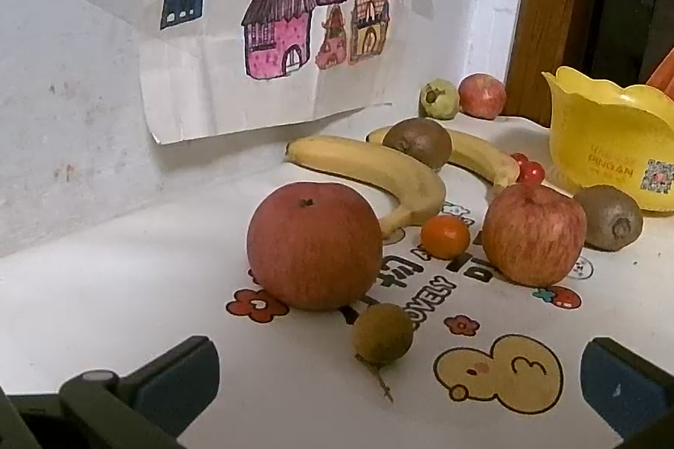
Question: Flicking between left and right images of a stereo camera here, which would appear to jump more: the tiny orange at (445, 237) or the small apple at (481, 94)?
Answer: the tiny orange

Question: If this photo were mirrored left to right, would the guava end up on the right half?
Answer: no

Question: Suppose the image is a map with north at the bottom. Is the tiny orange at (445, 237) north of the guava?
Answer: yes

